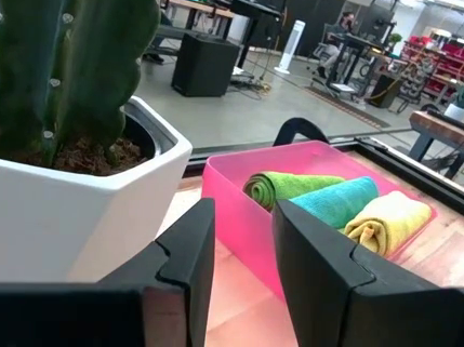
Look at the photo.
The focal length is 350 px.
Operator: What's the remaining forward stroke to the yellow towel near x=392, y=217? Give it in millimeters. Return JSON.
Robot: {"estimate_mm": 191}
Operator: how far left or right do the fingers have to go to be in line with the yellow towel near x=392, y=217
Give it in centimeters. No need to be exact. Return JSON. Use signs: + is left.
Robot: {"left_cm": -15}
